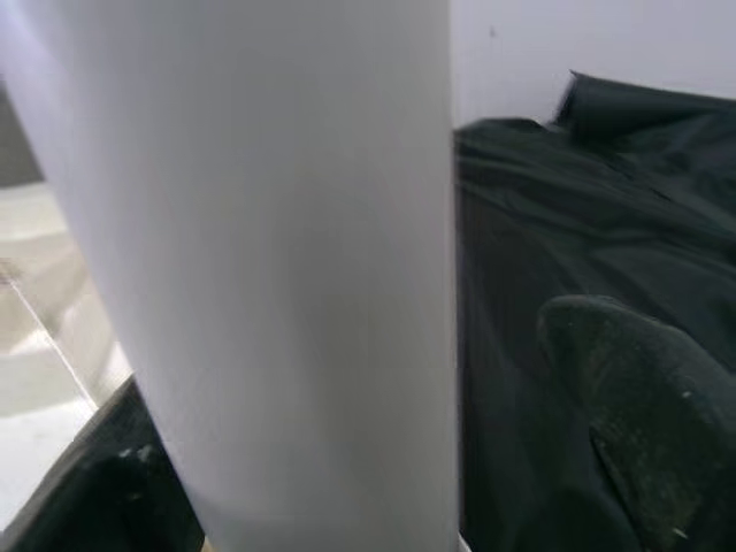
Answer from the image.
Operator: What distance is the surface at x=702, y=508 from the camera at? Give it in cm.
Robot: 5.7 centimeters
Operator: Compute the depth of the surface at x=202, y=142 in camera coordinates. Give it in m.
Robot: 0.051 meters
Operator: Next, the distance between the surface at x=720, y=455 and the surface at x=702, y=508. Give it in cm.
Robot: 0.7 centimeters
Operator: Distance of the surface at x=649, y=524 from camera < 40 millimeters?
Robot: No
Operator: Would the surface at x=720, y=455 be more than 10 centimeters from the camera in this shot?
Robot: No
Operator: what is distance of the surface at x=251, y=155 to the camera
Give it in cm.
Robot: 5.2 centimeters
